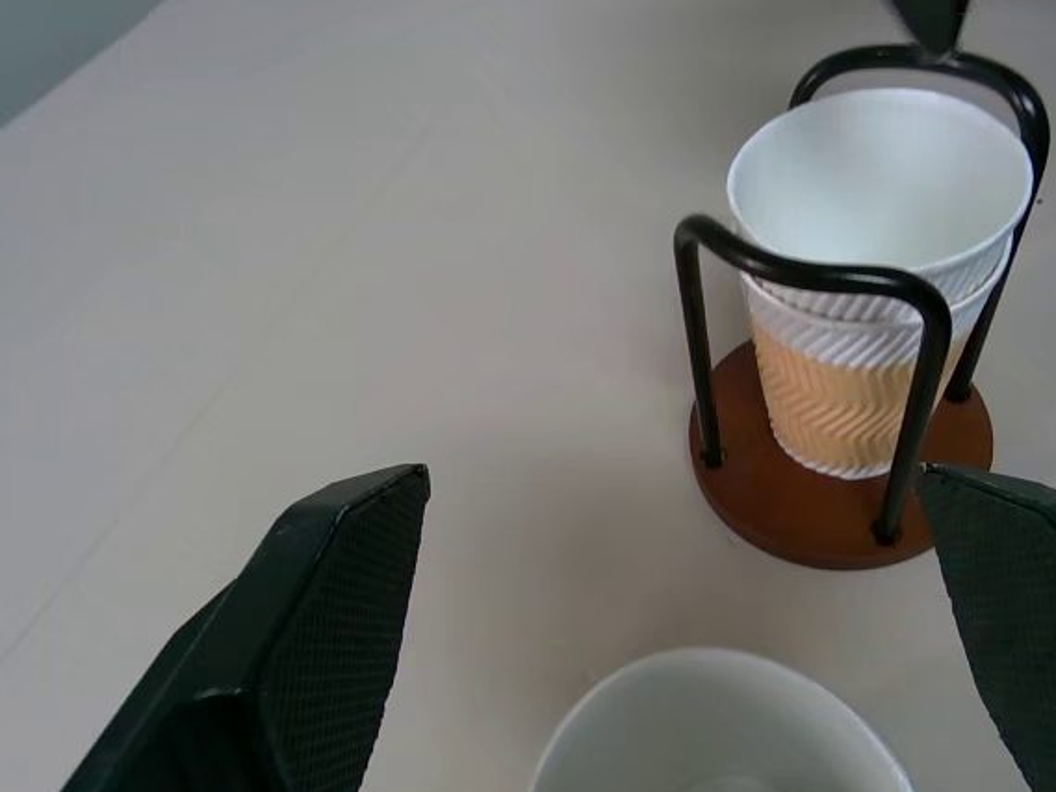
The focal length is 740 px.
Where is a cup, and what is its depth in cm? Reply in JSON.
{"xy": [708, 763], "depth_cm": 19.9}
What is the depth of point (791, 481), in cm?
25.6
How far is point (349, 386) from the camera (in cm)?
33.2
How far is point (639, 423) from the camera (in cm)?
29.2
